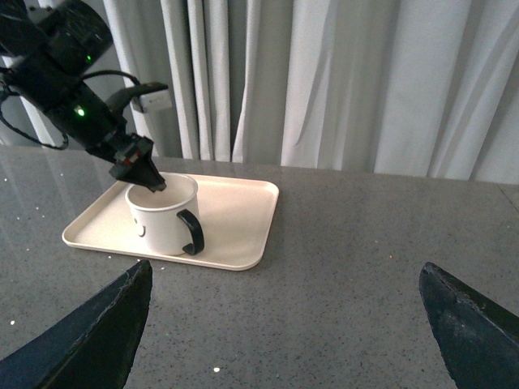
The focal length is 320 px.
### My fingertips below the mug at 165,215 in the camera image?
yes

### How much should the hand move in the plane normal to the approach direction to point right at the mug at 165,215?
left by 0.127 m, down by 0.151 m

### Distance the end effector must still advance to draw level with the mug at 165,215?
0.263 m

